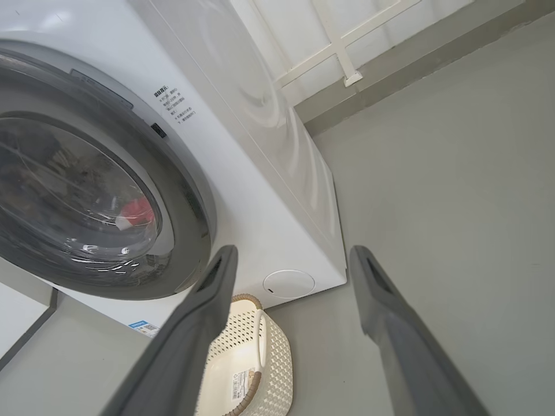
Which one is deeper in the image, pixel <311, 389> or pixel <400, 184>?
pixel <400, 184>
How much is the distance from pixel <408, 287> to pixel <400, 184>? Measure in meters. No need to be exact.
0.28 meters
Depth reading at pixel <248, 212>? Measure in meters. No need to be exact.
0.45 meters
Work out which of pixel <2, 23> and pixel <408, 287> is closer to the camera.
pixel <2, 23>
What's the z-distance of pixel <224, 400> from the camera? Measure in meters. No need to be exact.
0.57 meters
